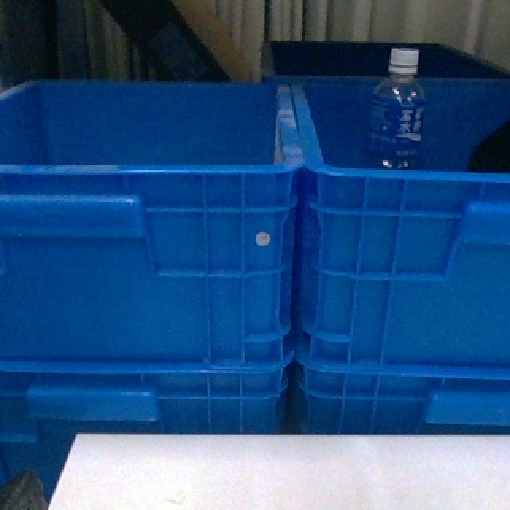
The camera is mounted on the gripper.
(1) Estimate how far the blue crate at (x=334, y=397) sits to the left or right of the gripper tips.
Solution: 0.05 m right
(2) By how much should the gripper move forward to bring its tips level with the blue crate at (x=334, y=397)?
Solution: approximately 0.35 m
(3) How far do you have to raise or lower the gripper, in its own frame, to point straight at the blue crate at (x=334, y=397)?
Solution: 0.23 m down
